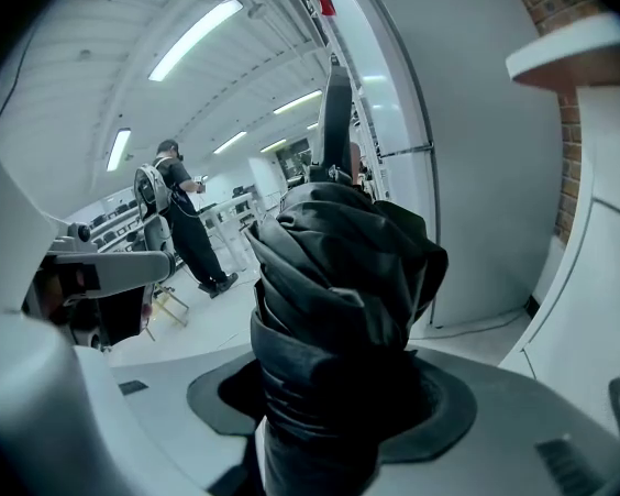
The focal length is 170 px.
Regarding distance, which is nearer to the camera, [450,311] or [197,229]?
[450,311]

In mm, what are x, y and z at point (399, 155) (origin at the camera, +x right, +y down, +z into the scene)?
(239, -259, 386)

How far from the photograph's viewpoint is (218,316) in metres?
1.254

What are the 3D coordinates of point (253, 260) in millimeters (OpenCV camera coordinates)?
(-748, 154, 2145)

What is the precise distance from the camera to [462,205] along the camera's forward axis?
0.997ft

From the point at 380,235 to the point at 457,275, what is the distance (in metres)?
0.538

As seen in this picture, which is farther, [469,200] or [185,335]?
[185,335]

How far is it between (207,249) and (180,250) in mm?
239

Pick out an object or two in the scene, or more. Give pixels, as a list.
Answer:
- umbrella [343, 300]

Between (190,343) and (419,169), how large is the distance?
65.60 inches

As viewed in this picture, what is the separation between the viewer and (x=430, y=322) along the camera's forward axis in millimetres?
517

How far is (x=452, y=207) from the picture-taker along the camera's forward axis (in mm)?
316

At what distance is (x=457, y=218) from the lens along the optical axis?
32.1 cm

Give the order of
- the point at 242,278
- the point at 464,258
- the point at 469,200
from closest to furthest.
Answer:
the point at 469,200
the point at 464,258
the point at 242,278

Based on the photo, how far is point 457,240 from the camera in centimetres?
34.5

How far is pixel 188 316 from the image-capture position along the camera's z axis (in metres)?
1.439

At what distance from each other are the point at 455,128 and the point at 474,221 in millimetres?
237

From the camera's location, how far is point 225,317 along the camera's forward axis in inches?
47.46
